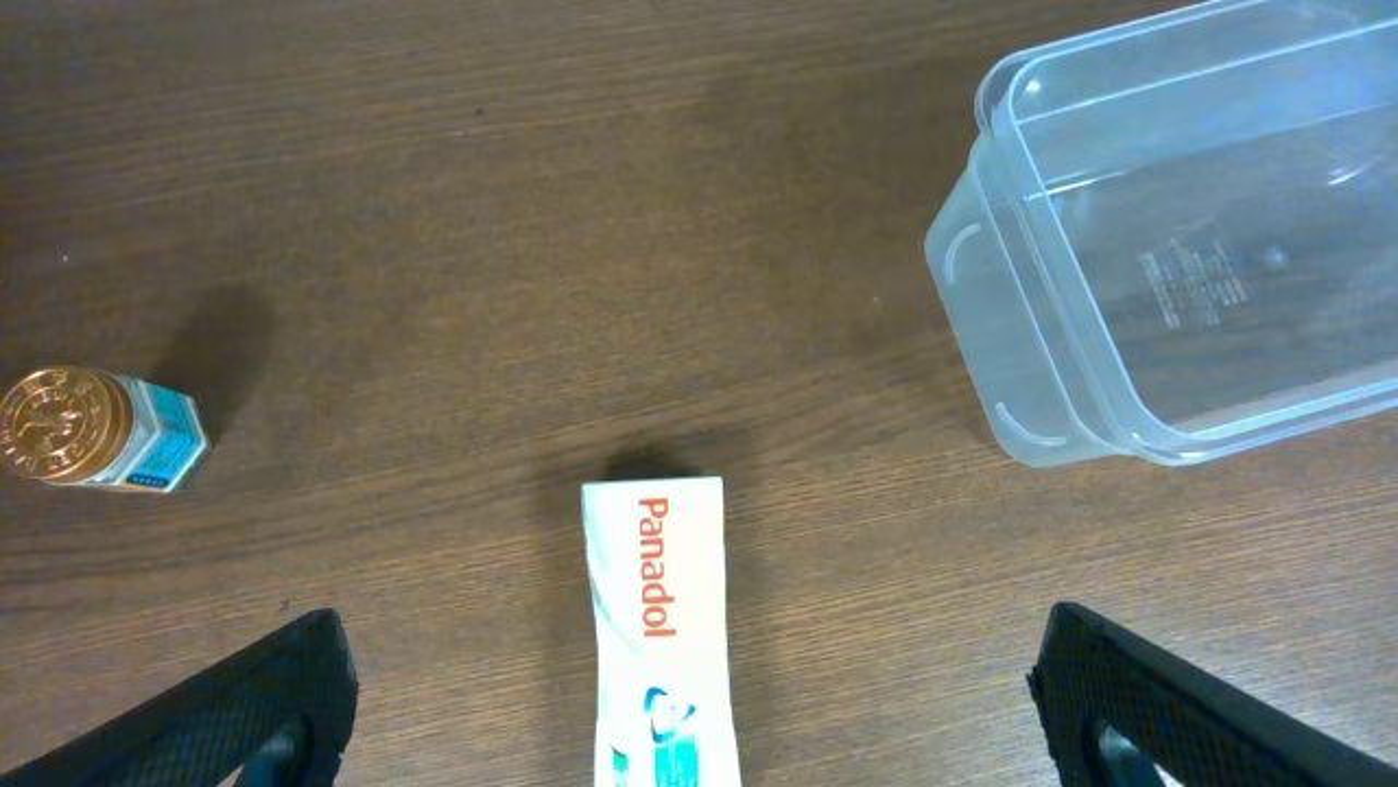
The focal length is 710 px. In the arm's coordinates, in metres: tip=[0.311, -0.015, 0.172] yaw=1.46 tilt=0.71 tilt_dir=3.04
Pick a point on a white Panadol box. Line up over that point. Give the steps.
White Panadol box: at (656, 635)
Going straight down, the gripper lands at: (699, 608)
Gap right in the image ~ -0.014 m
Gap up in the image ~ -0.009 m
Image right, in the arm's axes = (cos(yaw), sin(yaw)) = (cos(1.46), sin(1.46)) = (0.111, 0.994)
Image up, in the arm's axes = (-sin(yaw), cos(yaw)) = (-0.994, 0.111)
Move = gap right * image right + gap up * image up = -0.014 * (0.111, 0.994) + (-0.009) * (-0.994, 0.111) = (0.007, -0.015) m
New position = tip + move = (0.311, -0.015) + (0.007, -0.015) = (0.318, -0.030) m
Length of the move = sqrt(0.007**2 + (-0.015)**2) = 0.017 m
Lined up to begin with (within 0.02 m)? 0.017 < 0.02, so yes
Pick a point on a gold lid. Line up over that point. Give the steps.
Gold lid: at (88, 427)
Going straight down, the gripper lands at: (699, 608)
Gap right in the image ~ -0.201 m
Gap up in the image ~ 0.054 m
Image right, in the arm's axes = (cos(yaw), sin(yaw)) = (cos(1.46), sin(1.46)) = (0.111, 0.994)
Image up, in the arm's axes = (-sin(yaw), cos(yaw)) = (-0.994, 0.111)
Move = gap right * image right + gap up * image up = -0.201 * (0.111, 0.994) + 0.054 * (-0.994, 0.111) = (-0.076, -0.194) m
New position = tip + move = (0.311, -0.015) + (-0.076, -0.194) = (0.235, -0.209) m
Length of the move = sqrt((-0.076)**2 + (-0.194)**2) = 0.208 m
Lined up to begin with (within 0.02 m)? 0.208 >= 0.02, so no
